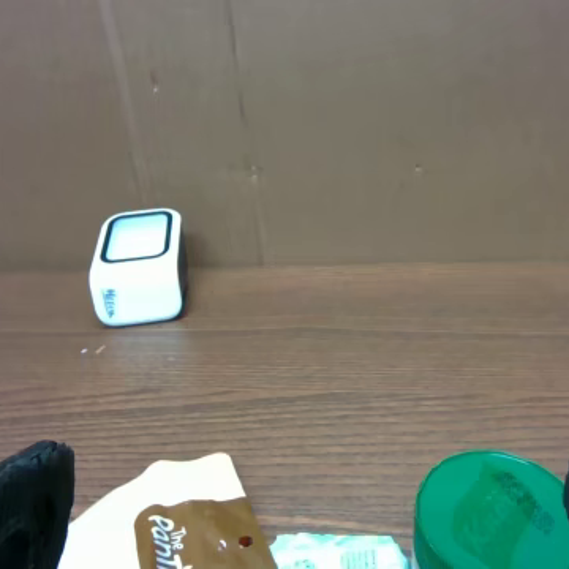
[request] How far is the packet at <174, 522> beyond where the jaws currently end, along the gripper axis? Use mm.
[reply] 119 millimetres
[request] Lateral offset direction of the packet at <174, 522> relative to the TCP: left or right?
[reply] left
